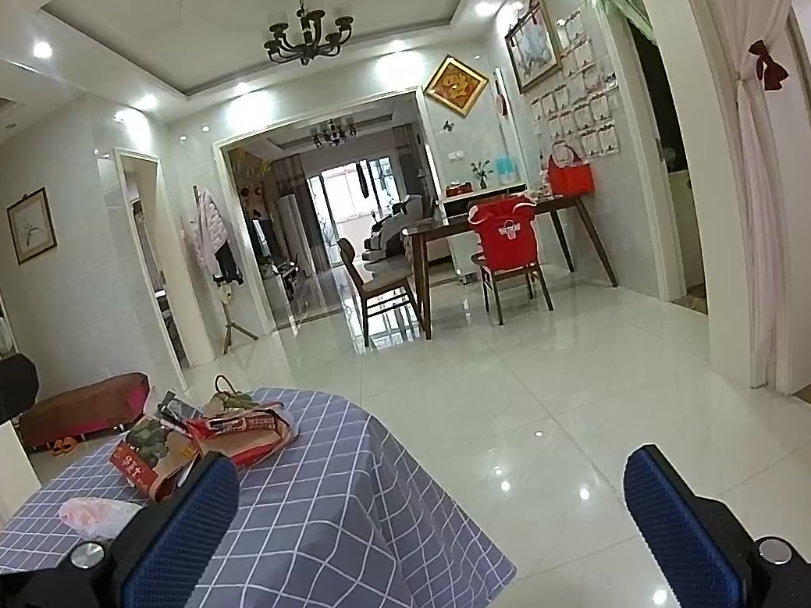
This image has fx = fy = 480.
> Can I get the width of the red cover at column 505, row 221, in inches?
approximately 13.6in
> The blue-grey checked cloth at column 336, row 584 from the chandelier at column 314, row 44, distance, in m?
approximately 3.365m
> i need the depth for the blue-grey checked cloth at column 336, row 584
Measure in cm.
approximately 33.7cm
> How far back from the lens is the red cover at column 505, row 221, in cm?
approximately 301.1cm
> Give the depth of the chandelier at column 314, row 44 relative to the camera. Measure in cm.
approximately 287.8cm
